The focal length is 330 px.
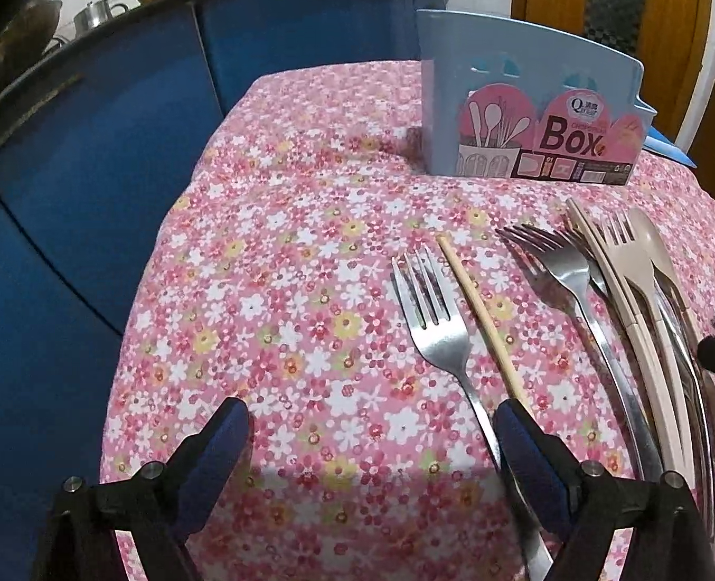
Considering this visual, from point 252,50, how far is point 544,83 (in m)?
0.549

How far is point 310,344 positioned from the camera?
13.6cm

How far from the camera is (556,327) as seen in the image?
0.417 feet

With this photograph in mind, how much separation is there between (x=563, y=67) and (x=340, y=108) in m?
0.211

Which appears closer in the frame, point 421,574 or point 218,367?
point 421,574

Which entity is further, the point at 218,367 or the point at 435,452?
the point at 218,367

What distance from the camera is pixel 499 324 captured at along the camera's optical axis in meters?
0.132

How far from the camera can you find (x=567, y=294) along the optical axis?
13.7 cm

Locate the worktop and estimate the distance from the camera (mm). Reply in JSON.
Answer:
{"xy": [281, 288], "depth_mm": 154}

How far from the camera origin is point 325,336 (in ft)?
0.449

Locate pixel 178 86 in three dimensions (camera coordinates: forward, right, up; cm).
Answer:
(38.0, -28.5, 32.5)

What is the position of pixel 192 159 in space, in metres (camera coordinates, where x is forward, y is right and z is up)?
(0.474, -0.284, 0.227)

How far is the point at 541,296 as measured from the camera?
138 mm

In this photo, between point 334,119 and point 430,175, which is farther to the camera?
point 334,119

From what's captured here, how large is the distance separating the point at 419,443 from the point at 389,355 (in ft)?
0.125

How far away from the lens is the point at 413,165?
225 mm

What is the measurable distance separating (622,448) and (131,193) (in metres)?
0.591

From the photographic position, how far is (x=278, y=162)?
234 millimetres
